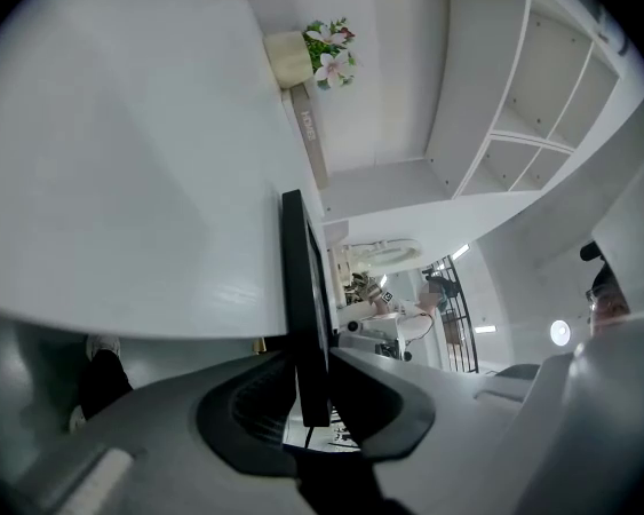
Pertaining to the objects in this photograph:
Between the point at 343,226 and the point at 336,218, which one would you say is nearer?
the point at 336,218

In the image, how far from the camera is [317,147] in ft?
1.34

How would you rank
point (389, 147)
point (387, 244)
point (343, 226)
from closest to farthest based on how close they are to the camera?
point (389, 147)
point (343, 226)
point (387, 244)

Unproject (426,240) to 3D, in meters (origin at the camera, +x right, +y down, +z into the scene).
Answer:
(1.005, -0.167, 1.542)

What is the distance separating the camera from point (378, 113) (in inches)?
19.48

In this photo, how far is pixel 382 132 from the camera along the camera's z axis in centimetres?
56.1

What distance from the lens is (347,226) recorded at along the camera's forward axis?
1.10 m

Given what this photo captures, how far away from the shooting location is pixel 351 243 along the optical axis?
4.517 ft

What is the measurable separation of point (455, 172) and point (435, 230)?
1.00 metres

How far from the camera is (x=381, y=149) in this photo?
63.2 centimetres

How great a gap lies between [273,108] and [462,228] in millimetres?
1828

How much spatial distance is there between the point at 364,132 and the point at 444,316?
470.7 centimetres

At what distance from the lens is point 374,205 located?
622 mm

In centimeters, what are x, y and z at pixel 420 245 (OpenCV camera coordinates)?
(95.9, -12.4, 157.2)

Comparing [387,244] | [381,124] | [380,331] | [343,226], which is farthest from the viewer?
[387,244]

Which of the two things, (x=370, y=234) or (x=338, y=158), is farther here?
(x=370, y=234)

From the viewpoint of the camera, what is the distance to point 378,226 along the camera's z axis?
1.20 metres

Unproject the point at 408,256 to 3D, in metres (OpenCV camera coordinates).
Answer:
(0.931, -0.012, 1.754)

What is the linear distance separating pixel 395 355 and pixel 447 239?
6.167 feet

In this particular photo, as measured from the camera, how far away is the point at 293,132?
1.117ft

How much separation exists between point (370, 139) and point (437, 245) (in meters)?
1.59

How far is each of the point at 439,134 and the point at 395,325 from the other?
2.340ft

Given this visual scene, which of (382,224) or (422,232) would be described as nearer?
(382,224)
